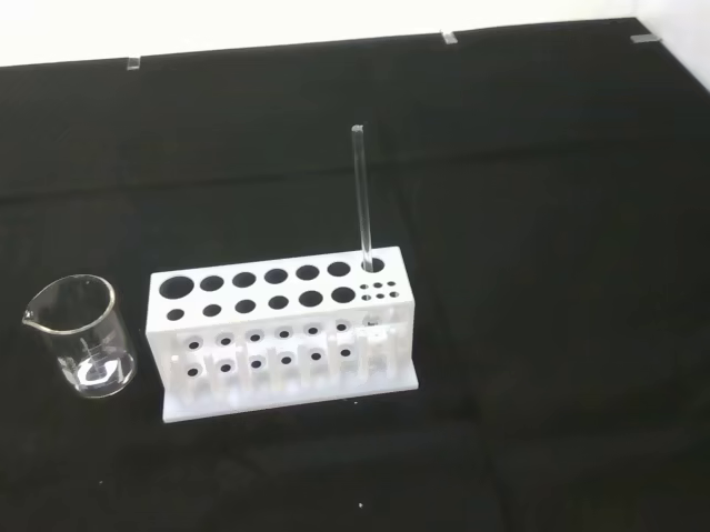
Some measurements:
Q: Which is nearest the camera out of the surface at x=232, y=469 and the surface at x=530, y=345?
A: surface at x=232, y=469
Q: From this vantage point, how far off is the surface at x=603, y=473? Measure in centimetres. Number only.
A: 56.4
Q: Could you estimate how far the surface at x=495, y=305 is from the camera? Measure in centimetres. Number only.
A: 69.8
Q: Tell me the distance from the camera to the surface at x=568, y=214. Measure in centimetres. Number only.
A: 79.9
Q: distance between the surface at x=520, y=192 and the surface at x=530, y=345? Measure in centimetres. Number only.
A: 24.2
Q: What's the range from the camera to the surface at x=418, y=69? Measure in centimetres. Number only.
A: 105.0
Q: Length of the straight line joining the surface at x=495, y=305 and the surface at x=418, y=69? Measure in centimetres. Number only.
A: 49.5
